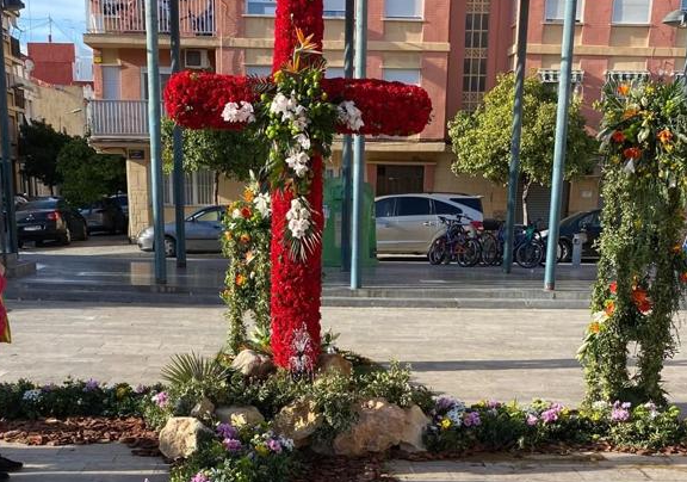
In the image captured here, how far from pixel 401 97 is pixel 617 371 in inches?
110

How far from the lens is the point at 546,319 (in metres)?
8.52

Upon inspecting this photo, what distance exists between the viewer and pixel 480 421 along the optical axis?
420cm

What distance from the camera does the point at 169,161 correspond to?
1703 centimetres

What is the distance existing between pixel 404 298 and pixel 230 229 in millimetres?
4474

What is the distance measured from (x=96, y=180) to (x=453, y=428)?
19995 millimetres

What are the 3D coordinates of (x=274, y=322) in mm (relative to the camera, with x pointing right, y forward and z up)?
(-564, 4628, -674)

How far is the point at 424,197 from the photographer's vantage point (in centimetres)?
1486

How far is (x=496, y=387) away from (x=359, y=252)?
4.14 meters

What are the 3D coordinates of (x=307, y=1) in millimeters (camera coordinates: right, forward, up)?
(-275, 4268, 1814)

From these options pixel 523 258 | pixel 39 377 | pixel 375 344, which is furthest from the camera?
pixel 523 258

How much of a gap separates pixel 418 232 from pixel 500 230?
2103 millimetres

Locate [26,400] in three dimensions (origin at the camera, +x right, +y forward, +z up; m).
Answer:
(-2.54, 4.56, -1.28)

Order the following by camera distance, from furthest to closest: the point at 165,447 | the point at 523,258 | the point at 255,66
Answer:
the point at 255,66, the point at 523,258, the point at 165,447

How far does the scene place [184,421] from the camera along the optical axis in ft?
12.7

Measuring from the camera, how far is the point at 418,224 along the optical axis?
1468cm

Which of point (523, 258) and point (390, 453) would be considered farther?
point (523, 258)

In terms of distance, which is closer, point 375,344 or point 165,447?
point 165,447

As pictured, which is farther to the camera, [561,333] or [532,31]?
[532,31]

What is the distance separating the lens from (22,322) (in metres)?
7.68

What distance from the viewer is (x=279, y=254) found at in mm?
4489

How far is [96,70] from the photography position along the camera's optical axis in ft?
67.3

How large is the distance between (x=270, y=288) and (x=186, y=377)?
4.07 ft
